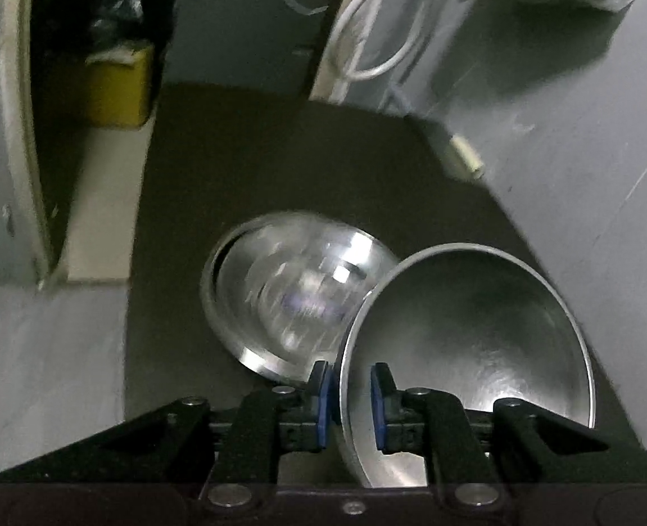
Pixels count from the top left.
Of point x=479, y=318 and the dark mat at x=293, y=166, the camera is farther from the dark mat at x=293, y=166.
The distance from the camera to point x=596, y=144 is 17 in.
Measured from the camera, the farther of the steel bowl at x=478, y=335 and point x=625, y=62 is point x=625, y=62.
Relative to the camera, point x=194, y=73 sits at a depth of 45 in.
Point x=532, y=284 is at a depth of 7 in.
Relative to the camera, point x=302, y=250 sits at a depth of 14 in.
